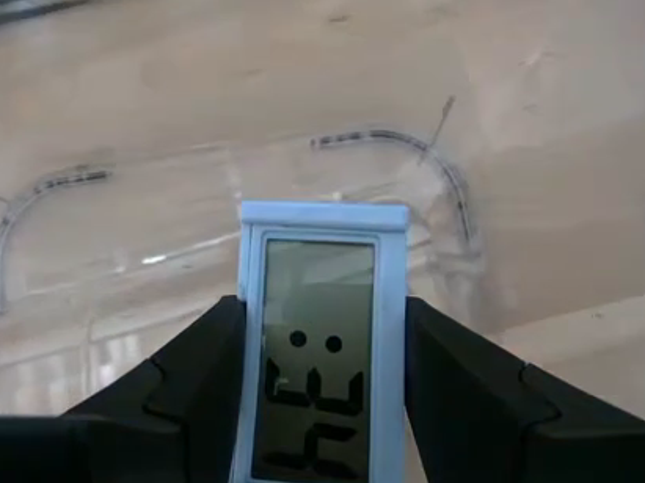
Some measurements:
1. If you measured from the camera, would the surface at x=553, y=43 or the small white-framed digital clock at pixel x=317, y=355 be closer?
The small white-framed digital clock at pixel x=317, y=355
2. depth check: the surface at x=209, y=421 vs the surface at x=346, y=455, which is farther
The surface at x=346, y=455
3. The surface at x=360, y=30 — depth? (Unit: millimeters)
~159 millimeters
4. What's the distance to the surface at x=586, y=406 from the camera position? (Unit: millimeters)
~66 millimeters
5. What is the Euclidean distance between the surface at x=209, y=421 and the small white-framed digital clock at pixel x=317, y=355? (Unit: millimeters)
~29 millimeters
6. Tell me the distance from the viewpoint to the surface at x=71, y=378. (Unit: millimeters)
~140 millimeters
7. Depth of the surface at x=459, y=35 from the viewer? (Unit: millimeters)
~158 millimeters
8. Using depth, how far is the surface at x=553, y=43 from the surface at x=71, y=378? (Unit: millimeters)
~173 millimeters
